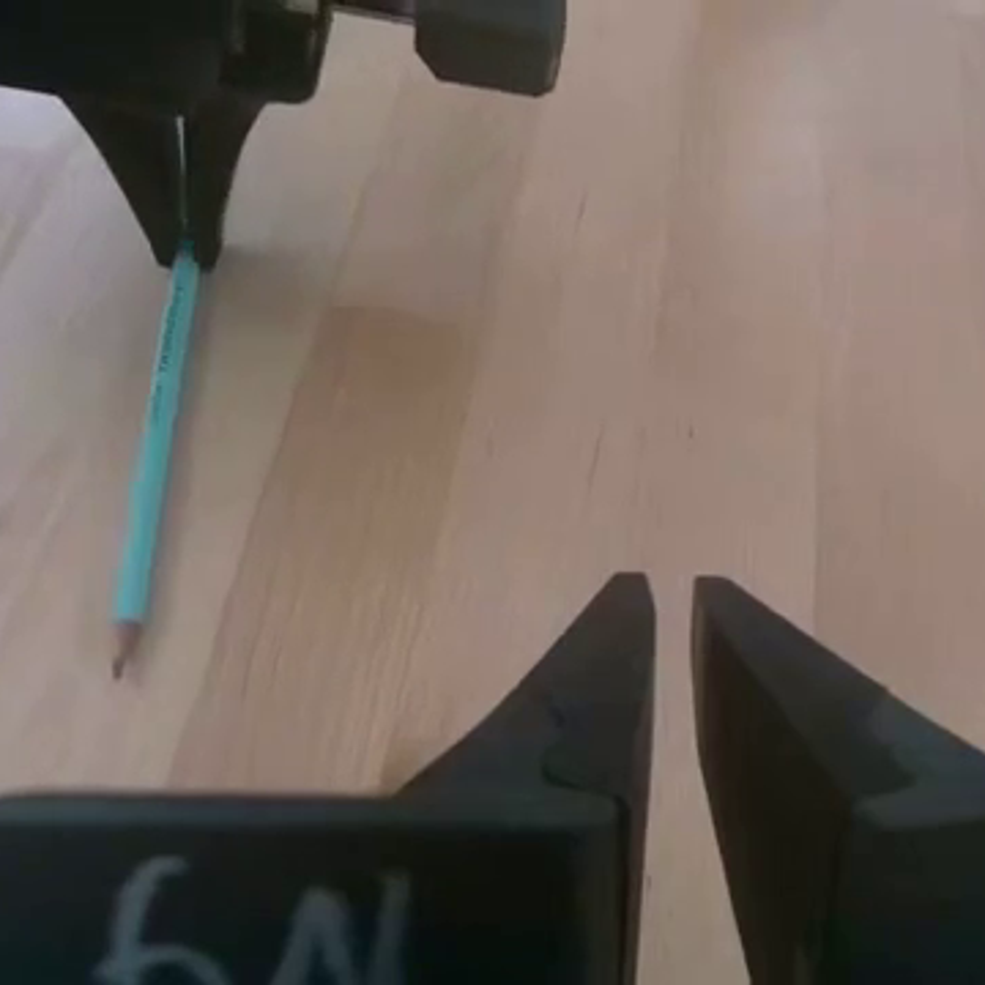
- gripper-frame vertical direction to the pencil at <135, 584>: down
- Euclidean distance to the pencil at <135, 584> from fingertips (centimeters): 15.5
